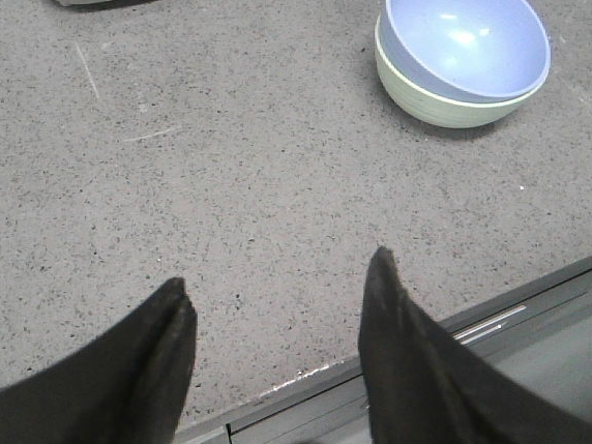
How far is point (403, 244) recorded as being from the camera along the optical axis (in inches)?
14.26

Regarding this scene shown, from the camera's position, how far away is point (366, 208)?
375mm

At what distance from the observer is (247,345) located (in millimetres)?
320

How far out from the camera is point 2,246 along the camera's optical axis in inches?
13.35

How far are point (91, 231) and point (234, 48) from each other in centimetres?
20.7

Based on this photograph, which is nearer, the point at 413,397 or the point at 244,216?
the point at 413,397

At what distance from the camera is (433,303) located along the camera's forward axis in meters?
0.34

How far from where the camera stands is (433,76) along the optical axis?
0.35 metres

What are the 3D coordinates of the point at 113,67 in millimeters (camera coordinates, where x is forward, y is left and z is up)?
(425, 154, 130)

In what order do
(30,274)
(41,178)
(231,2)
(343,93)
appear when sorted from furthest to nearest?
(231,2) → (343,93) → (41,178) → (30,274)

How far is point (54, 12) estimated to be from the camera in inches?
17.82

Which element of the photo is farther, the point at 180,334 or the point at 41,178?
the point at 41,178

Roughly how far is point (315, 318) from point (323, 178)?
11.0 cm

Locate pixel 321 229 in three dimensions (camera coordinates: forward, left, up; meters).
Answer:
(0.364, -0.018, -0.005)

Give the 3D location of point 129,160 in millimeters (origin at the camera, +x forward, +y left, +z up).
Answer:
(380, 125, 46)

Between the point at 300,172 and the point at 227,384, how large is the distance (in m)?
0.16

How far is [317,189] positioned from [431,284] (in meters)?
0.10

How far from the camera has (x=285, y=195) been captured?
0.38 meters

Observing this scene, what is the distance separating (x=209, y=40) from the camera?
0.45 m

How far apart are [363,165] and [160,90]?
0.18 metres

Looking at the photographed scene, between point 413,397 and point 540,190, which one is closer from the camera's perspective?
point 413,397

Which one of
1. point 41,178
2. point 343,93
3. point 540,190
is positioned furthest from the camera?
point 343,93

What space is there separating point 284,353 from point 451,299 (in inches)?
4.64
